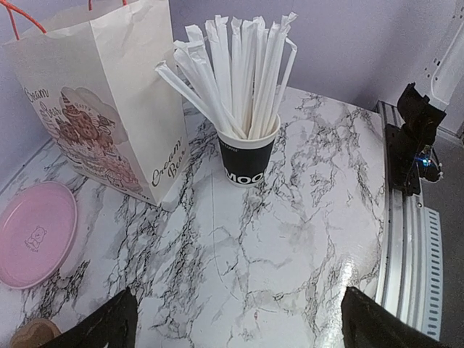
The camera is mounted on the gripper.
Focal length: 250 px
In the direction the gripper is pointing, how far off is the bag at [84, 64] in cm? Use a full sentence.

Looking down the gripper's axis, the fingertips are behind the bag at [84, 64] by 14.5 cm.

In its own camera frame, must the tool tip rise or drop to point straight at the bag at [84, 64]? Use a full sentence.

Per the wrist feed, pointing the jaws at the bag at [84, 64] needs a move up.

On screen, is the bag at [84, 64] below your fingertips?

No.

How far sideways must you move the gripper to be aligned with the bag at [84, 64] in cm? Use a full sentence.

Seen from the wrist camera, the bag at [84, 64] is offset from the fingertips by 14.2 cm to the left.

